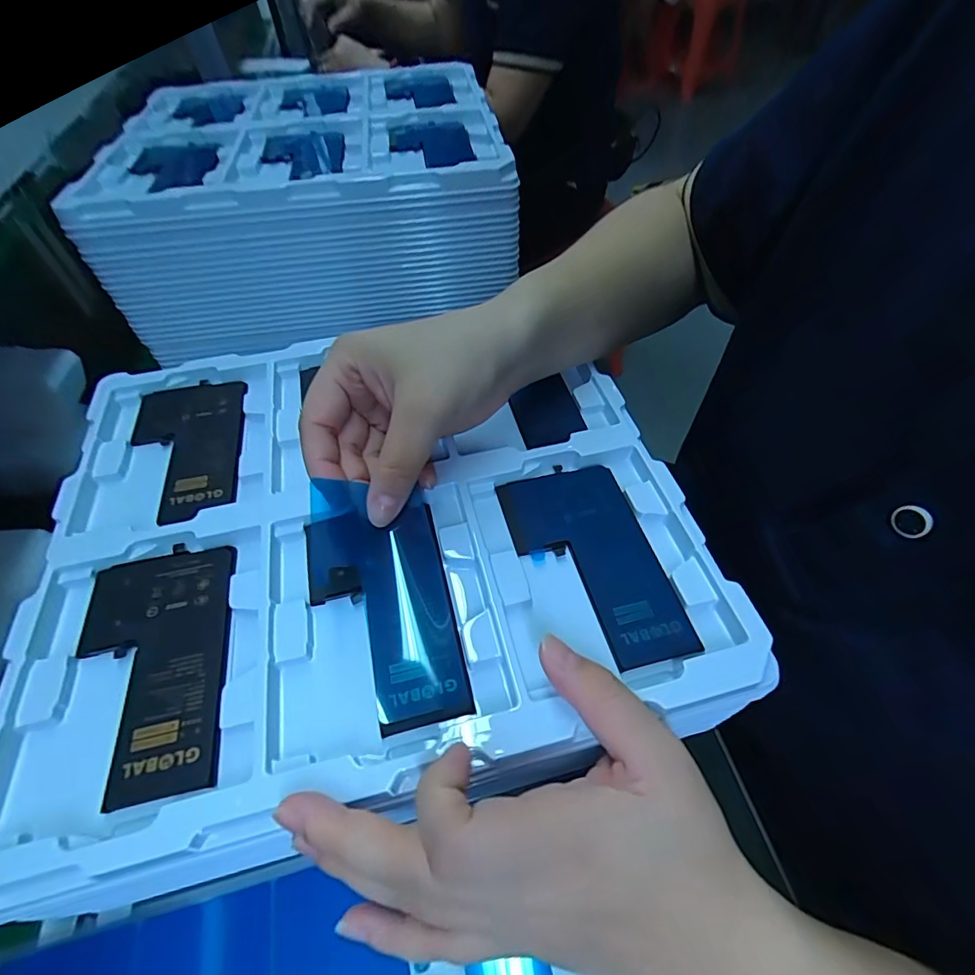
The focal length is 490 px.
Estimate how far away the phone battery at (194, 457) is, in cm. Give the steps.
Opposite edges: (189, 386), (188, 520)
True size ≈ 8.0 cm
Size in pixels = sqrt((189 - 188)^2 + (520 - 386)^2) = 134 px
Depth = focal length * true size / size in pixels = 490 * 8.0 / 134 = 29.3 cm
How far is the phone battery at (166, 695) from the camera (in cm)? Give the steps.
Opposite edges: (159, 556), (142, 804)
True size ≈ 11.0 cm
Size in pixels = sqrt((159 - 142)^2 + (804 - 556)^2) = 249 px
Depth = focal length * true size / size in pixels = 490 * 11.0 / 249 = 21.6 cm
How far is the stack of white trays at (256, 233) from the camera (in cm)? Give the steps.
Opposite edges: (64, 233), (513, 159)
True size ≈ 44.1 cm
Size in pixels = sqrt((513 - 64)^2 + (233 - 159)^2) = 455 px
Depth = focal length * true size / size in pixels = 490 * 44.1 / 455 = 47.5 cm
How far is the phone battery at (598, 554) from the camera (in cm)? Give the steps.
Opposite edges: (544, 476), (646, 666)
True size ≈ 10.7 cm
Size in pixels = sqrt((646 - 544)^2 + (666 - 476)^2) = 216 px
Depth = focal length * true size / size in pixels = 490 * 10.7 / 216 = 24.3 cm
